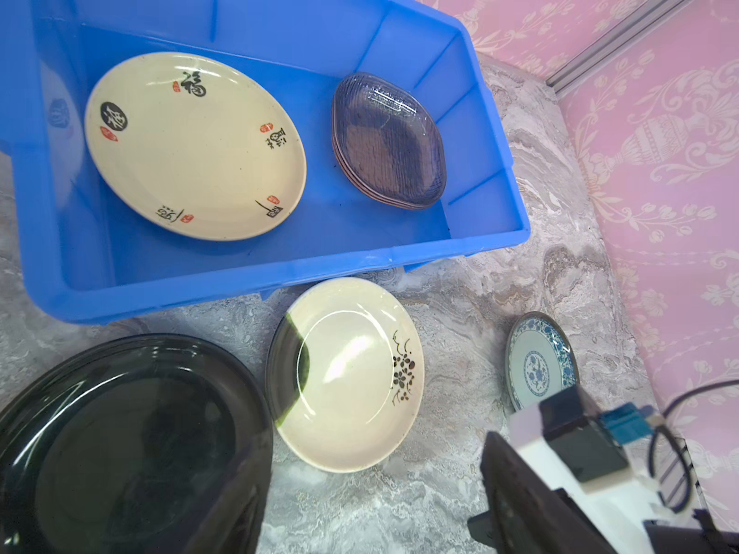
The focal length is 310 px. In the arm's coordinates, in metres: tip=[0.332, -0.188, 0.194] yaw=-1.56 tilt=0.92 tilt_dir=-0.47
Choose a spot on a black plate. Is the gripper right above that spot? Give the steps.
Black plate: at (123, 458)
Where the gripper would land: (263, 408)
Error right in the image ≈ -0.077 m
Error up in the image ≈ -0.024 m
Image right, in the arm's axes = (cos(yaw), sin(yaw)) = (cos(-1.56), sin(-1.56)) = (0.011, -1.000)
Image up, in the arm's axes = (-sin(yaw), cos(yaw)) = (1.000, 0.011)
Move = error right × image right + error up × image up = -0.077 × (0.011, -1.000) + (-0.024) × (1.000, 0.011) = (-0.025, 0.077) m
Goal = tip + move = (0.332, -0.188) + (-0.025, 0.077) = (0.307, -0.111) m
Length of the move = √((-0.025)² + 0.077²) = 0.081 m
Lined up (within 0.02 m)? 0.081 ≥ 0.02, so no
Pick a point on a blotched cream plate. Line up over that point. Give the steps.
Blotched cream plate: at (194, 141)
Where the gripper would land: (263, 408)
Error right in the image ≈ -0.073 m
Error up in the image ≈ 0.191 m
Image right, in the arm's axes = (cos(yaw), sin(yaw)) = (cos(-1.56), sin(-1.56)) = (0.011, -1.000)
Image up, in the arm's axes = (-sin(yaw), cos(yaw)) = (1.000, 0.011)
Move = error right × image right + error up × image up = -0.073 × (0.011, -1.000) + 0.191 × (1.000, 0.011) = (0.190, 0.075) m
Goal = tip + move = (0.332, -0.188) + (0.190, 0.075) = (0.522, -0.113) m
Length of the move = √(0.190² + 0.075²) = 0.204 m
Lined up before the move (within 0.02 m)? 0.204 ≥ 0.02, so no
